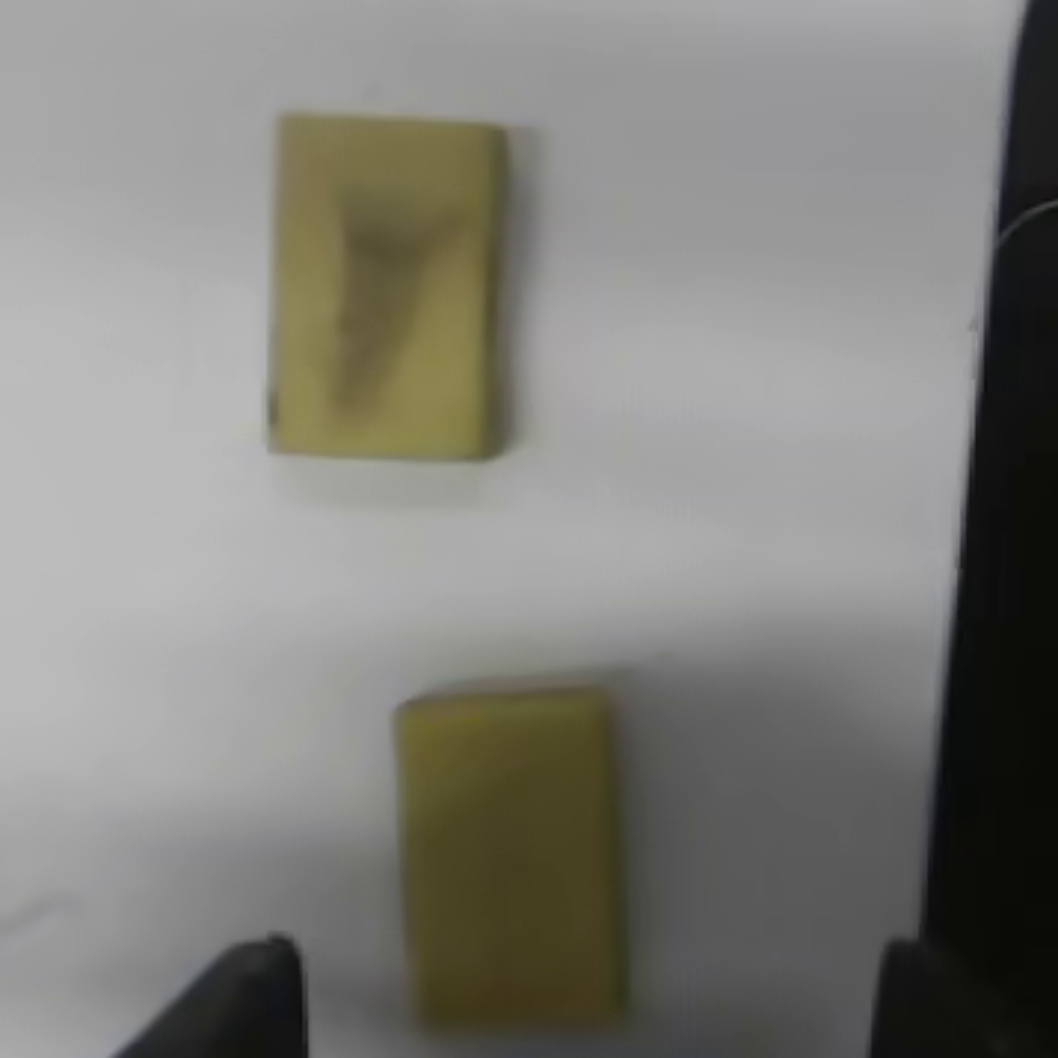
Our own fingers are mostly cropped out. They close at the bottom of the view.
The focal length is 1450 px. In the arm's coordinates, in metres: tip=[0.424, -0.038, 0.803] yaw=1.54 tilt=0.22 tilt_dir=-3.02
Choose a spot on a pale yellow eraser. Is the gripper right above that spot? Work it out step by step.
Pale yellow eraser: pixel (389, 205)
Spot straight below the gripper: (584, 924)
Error right in the picture: about -0.019 m
Error up in the picture: about 0.071 m
Picture right, in the arm's axes = (cos(yaw), sin(yaw)) = (cos(1.54), sin(1.54)) = (0.031, 1.000)
Picture up, in the arm's axes = (-sin(yaw), cos(yaw)) = (-1.000, 0.031)
Move = error right * picture right + error up * picture up = -0.019 * (0.031, 1.000) + 0.071 * (-1.000, 0.031) = (-0.072, -0.017) m
Target = tip + move = (0.424, -0.038) + (-0.072, -0.017) = (0.352, -0.055) m
Distance to move = sqrt((-0.072)^2 + (-0.017)^2) = 0.074 m
Lined up (within 0.02 m)? 0.074 >= 0.02, so no
